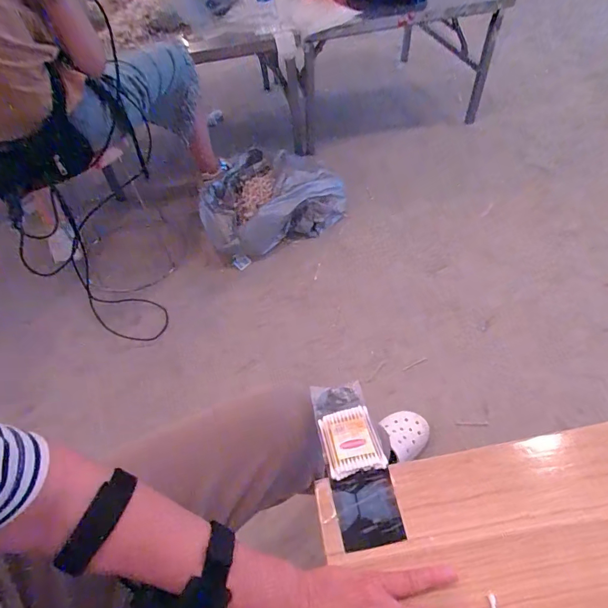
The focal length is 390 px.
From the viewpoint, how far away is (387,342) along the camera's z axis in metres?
1.112

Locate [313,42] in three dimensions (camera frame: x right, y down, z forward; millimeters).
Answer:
(32, -922, 1390)

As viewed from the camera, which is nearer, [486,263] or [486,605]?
[486,605]

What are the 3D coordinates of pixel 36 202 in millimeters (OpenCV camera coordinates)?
(-637, -241, 939)

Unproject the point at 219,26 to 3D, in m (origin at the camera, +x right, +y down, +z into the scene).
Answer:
(-0.329, -1.077, 1.529)

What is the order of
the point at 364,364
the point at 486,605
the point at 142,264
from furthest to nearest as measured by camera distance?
the point at 142,264, the point at 364,364, the point at 486,605

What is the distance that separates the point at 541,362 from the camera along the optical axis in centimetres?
103.5

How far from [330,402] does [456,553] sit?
0.193 m

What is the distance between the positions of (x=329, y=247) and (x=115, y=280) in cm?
71.6

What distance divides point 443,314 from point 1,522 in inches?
43.26

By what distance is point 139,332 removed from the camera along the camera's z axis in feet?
3.804

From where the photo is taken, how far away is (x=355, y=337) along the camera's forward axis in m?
1.126

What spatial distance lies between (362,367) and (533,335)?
19.26 inches

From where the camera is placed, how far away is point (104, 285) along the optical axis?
1284mm

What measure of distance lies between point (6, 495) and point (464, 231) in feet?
4.675

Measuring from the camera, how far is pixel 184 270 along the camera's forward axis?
1.318 m

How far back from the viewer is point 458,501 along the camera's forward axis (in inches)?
15.28

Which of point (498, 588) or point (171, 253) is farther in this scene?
point (171, 253)

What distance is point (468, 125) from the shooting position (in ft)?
5.838

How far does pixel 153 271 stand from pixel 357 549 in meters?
1.167

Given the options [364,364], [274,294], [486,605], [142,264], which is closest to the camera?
[486,605]

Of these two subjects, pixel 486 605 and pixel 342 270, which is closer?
pixel 486 605

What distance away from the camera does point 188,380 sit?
1.079m
